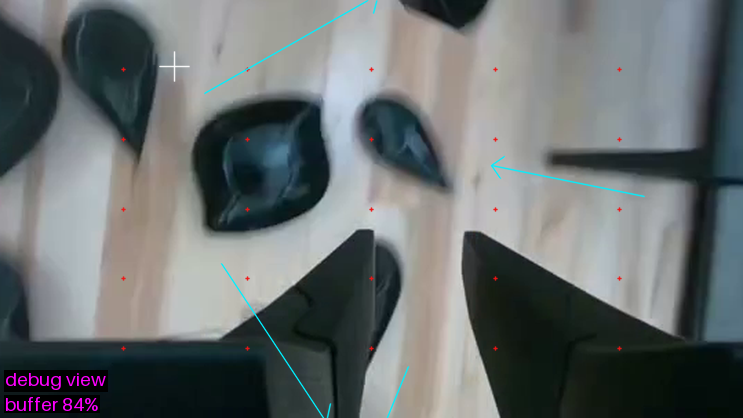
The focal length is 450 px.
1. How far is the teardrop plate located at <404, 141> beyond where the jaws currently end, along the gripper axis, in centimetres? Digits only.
23.8
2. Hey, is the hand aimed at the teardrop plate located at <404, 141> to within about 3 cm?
no
